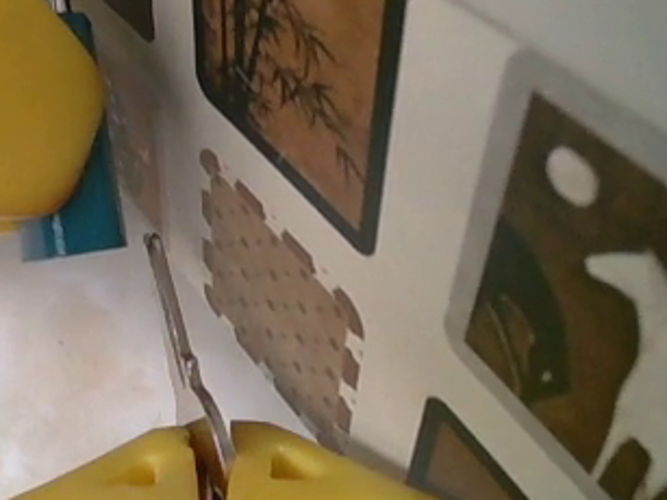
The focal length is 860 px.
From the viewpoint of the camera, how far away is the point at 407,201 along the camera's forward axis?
64 mm

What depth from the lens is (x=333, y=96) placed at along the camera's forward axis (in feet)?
0.216

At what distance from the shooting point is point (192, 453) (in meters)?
0.086

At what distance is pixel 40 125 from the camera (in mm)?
73

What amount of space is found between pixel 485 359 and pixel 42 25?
0.045 meters

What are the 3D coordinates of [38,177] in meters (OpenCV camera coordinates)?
(-0.027, -0.006, 0.074)

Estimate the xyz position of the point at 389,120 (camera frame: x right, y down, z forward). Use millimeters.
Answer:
(4, -9, 61)

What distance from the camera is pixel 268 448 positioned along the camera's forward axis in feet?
0.284

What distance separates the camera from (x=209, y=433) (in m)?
0.089

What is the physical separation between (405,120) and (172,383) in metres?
0.113

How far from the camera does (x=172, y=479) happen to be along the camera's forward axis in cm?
8.0

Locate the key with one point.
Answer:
(181,351)

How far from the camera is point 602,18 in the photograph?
0.043 meters
